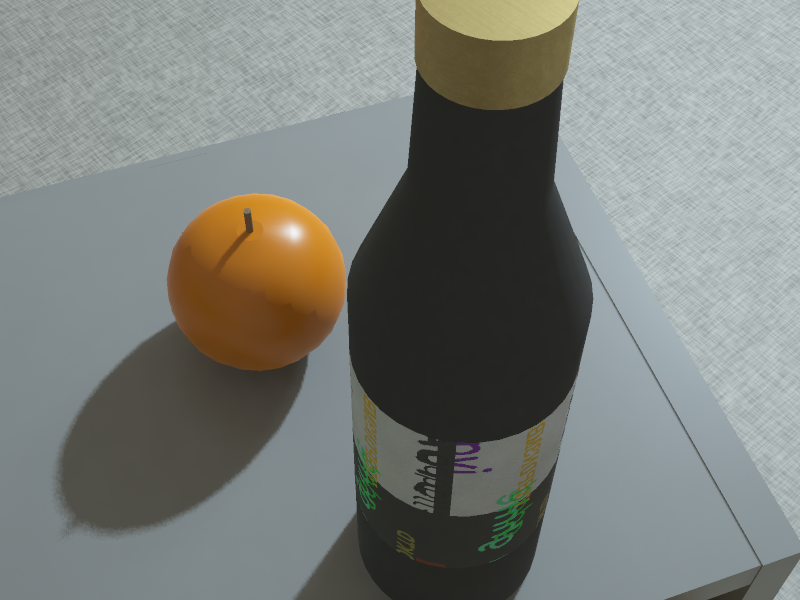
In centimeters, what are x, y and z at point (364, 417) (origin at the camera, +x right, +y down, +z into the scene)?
(-0.9, 3.1, 31.7)

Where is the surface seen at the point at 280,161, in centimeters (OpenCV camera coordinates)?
(-5.0, -5.8, 50.6)

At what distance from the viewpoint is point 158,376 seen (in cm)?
44.4

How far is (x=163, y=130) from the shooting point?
1.173m

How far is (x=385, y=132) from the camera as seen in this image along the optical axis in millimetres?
516

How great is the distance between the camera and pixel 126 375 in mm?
444

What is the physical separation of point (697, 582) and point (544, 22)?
243mm

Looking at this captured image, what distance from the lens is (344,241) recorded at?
1.579 ft

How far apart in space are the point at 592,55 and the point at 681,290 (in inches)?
11.87

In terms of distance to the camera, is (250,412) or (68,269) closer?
(250,412)

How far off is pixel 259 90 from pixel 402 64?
14.7cm

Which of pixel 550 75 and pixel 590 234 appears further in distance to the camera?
pixel 590 234

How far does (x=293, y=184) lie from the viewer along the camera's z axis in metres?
0.499

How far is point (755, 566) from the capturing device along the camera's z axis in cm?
40.2

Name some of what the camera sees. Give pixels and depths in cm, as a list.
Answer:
- bottle (468, 310): 26.6 cm

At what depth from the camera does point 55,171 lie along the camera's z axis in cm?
114.1

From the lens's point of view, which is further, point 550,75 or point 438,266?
point 438,266

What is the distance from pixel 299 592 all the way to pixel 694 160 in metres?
0.853
